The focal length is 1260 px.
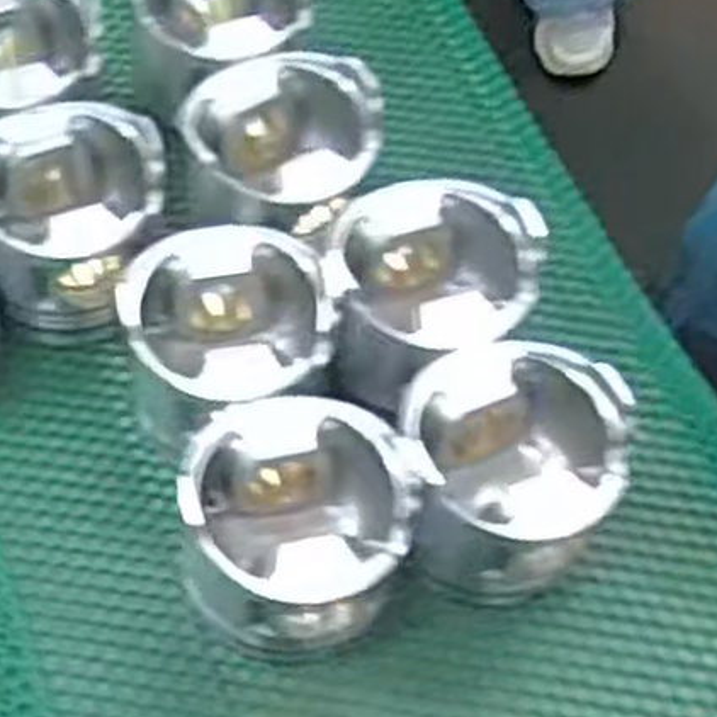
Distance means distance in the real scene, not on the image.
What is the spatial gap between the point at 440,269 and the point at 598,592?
0.202 metres

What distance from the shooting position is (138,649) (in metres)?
0.648

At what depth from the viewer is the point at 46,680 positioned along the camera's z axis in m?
0.630

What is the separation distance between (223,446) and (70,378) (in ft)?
0.522

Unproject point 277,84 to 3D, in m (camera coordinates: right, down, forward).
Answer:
(-0.049, -0.158, 0.760)

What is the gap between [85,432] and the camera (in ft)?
2.349

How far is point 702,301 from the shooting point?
4.853 feet

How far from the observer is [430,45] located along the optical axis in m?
0.903

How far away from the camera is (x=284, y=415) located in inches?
25.38

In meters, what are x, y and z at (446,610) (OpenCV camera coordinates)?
(0.047, 0.136, 0.679)

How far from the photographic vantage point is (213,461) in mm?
639

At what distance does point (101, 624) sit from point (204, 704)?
0.232ft

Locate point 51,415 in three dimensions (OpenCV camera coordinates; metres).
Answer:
(-0.178, 0.032, 0.719)

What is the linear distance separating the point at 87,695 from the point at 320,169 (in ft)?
1.046

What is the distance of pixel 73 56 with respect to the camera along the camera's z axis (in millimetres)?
794

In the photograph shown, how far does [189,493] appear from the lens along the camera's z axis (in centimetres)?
59.3

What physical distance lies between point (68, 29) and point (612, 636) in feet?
1.577

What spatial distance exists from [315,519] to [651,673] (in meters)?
0.198
